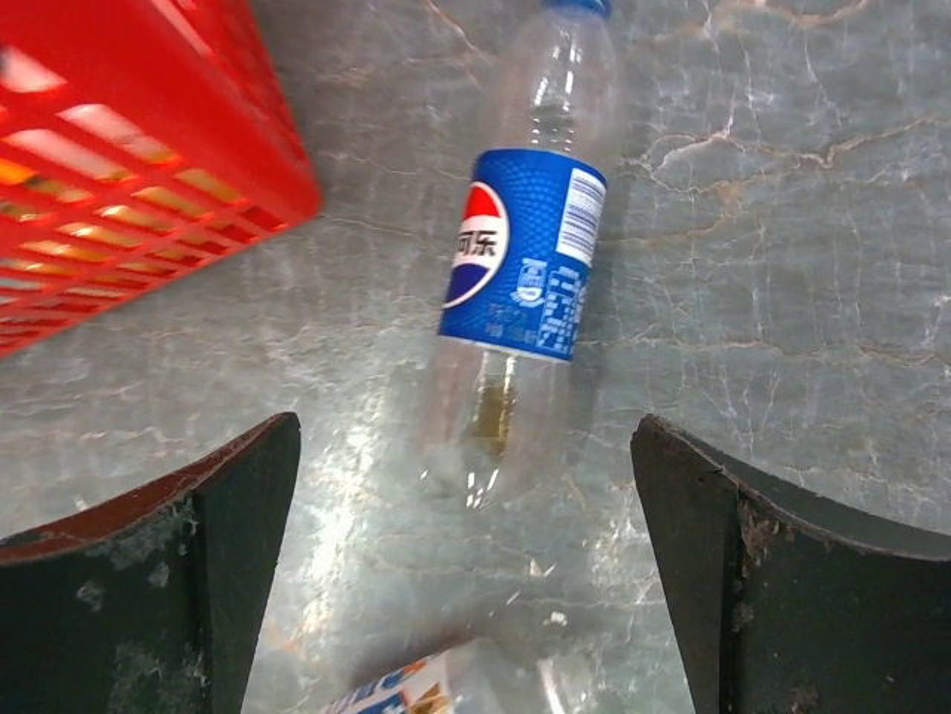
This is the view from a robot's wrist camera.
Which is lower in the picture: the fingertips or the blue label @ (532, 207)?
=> The fingertips.
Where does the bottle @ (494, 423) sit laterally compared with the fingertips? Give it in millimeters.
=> Right 11 millimetres.
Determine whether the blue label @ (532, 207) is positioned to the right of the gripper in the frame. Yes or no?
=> Yes.
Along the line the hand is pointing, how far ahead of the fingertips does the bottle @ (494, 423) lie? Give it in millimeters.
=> About 46 millimetres.
